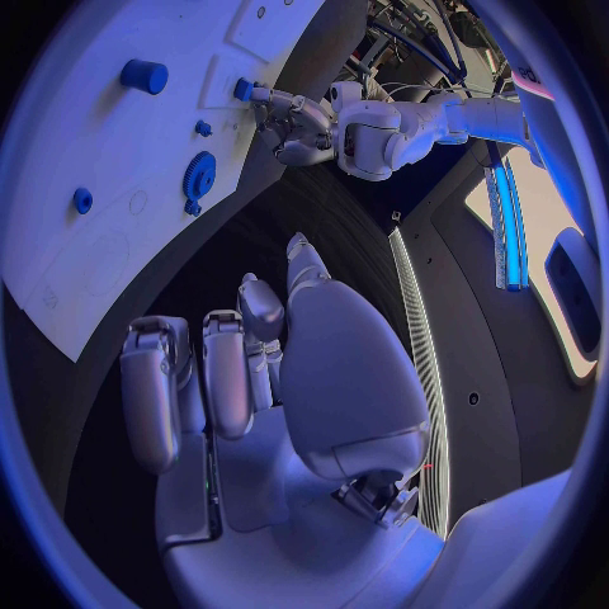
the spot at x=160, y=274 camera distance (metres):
0.24
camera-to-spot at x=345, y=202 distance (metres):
1.89
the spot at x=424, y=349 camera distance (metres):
1.66
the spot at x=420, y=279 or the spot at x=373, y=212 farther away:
spot at x=373, y=212
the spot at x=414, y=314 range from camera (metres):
1.93
